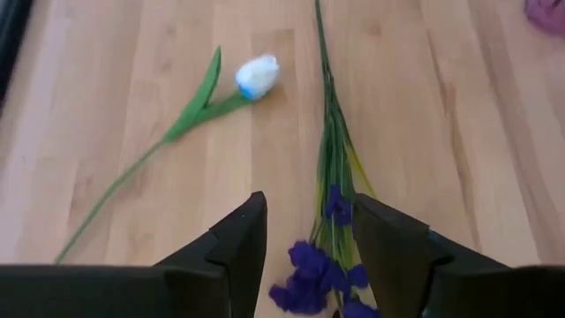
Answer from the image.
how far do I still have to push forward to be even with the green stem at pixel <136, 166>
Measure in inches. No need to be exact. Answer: around 7 in
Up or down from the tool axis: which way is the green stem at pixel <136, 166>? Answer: down
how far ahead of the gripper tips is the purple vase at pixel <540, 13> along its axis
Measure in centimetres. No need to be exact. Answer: around 22 cm
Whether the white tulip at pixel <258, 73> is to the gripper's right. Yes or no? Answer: no
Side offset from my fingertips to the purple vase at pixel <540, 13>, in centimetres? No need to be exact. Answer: right by 24 cm
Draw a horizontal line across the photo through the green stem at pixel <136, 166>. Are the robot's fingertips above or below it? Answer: below
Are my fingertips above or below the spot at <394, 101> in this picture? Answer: below
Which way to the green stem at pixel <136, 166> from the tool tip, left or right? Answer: left
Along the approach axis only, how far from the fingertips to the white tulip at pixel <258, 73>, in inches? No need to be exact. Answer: around 7 in
